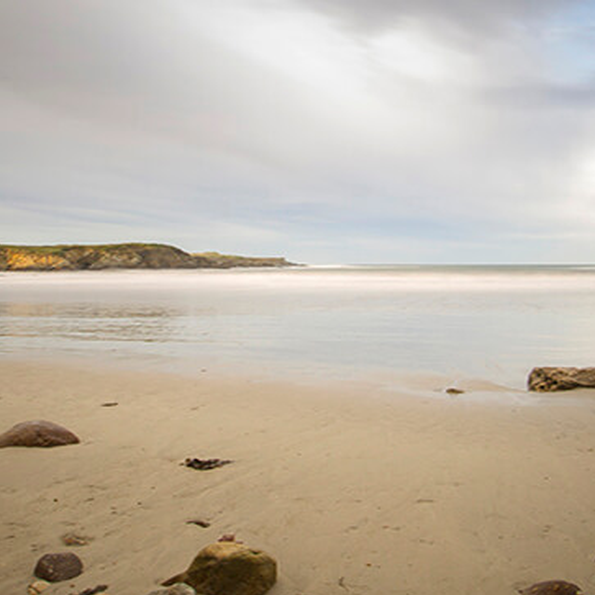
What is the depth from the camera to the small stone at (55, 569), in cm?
339.8
